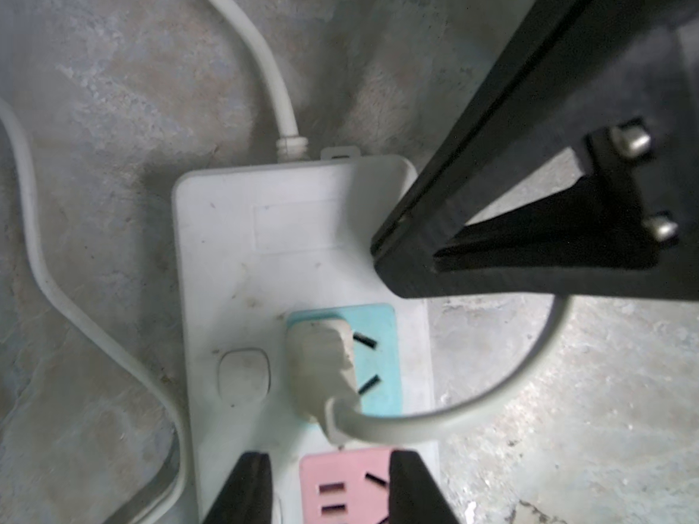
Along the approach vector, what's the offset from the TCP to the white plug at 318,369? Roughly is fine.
Roughly 2 cm.

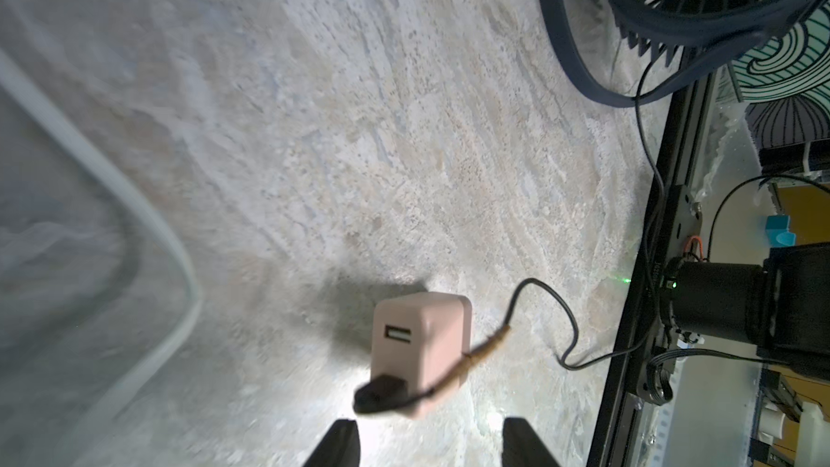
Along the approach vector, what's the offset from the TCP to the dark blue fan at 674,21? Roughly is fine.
Roughly 15 cm.

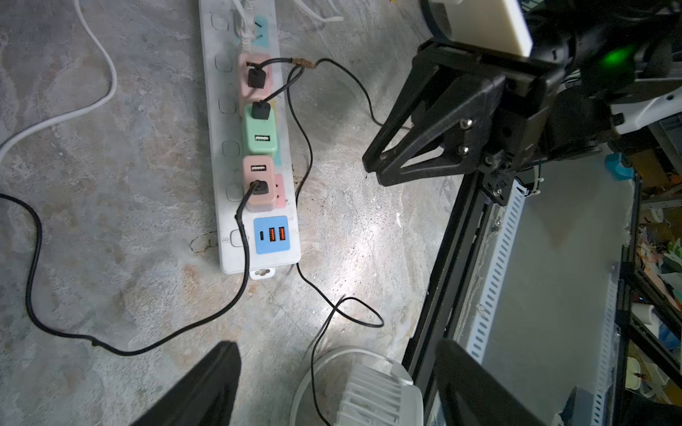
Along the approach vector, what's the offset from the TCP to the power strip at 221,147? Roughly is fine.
Roughly 17 cm.

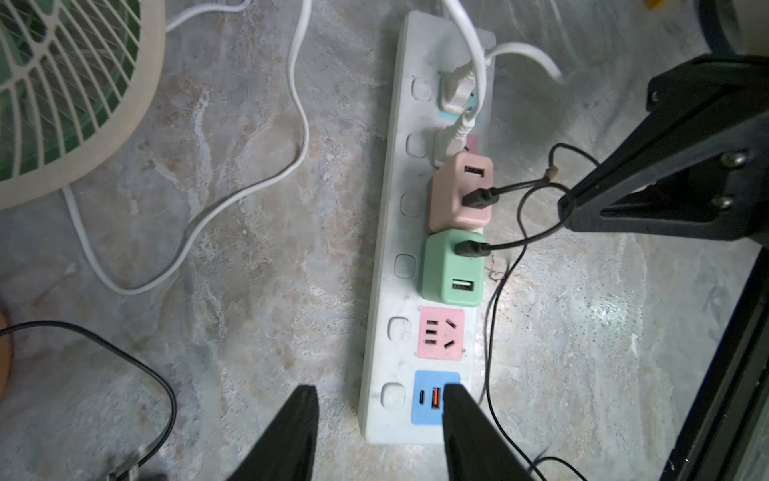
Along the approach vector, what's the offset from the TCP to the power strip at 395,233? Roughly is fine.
Roughly 11 cm.

